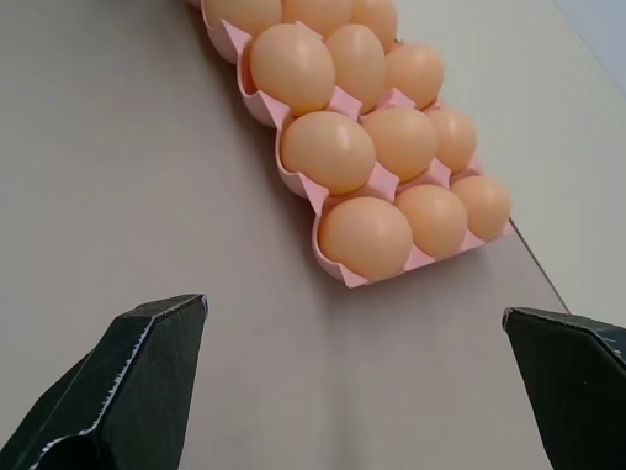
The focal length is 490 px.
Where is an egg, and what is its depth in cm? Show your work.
Position in the image: (291, 64)
Edge pixels: (256, 38), (331, 94)
Span in pixels = sqrt((331 - 256)^2 + (94 - 38)^2) = 94 px
Actual span: about 4.4 cm
Distance = focal length * actual span / span in pixels = 490 * 4.4 / 94 = 22.9 cm
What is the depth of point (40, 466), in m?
0.054
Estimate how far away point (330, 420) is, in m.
0.194
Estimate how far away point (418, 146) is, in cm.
25.1
